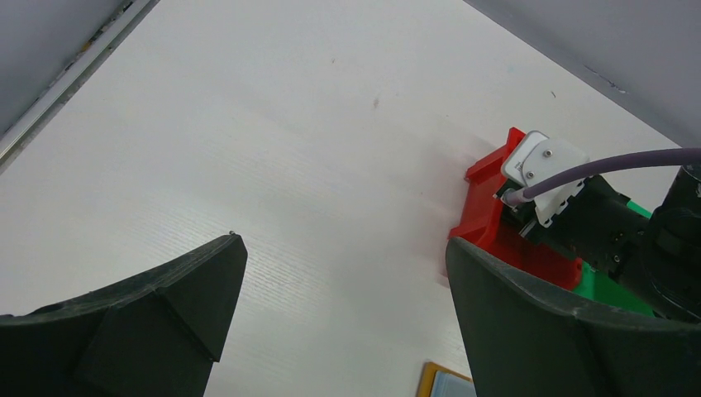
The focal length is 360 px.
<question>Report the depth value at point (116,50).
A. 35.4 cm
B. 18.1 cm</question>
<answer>A. 35.4 cm</answer>
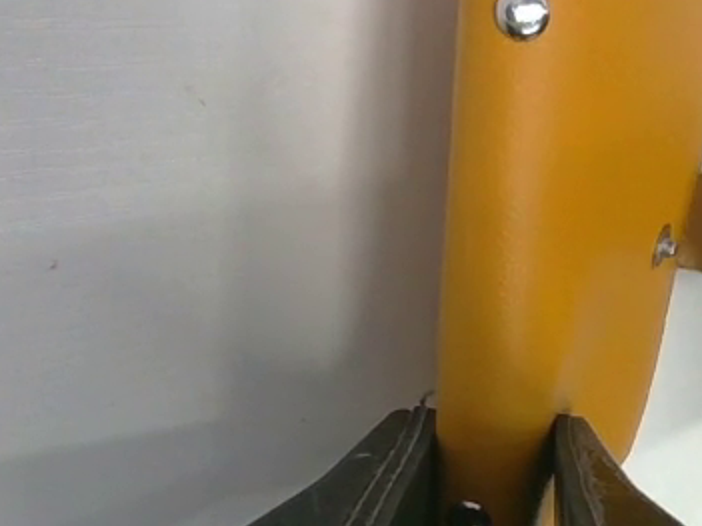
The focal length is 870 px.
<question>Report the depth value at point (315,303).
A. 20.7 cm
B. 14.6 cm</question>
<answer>B. 14.6 cm</answer>
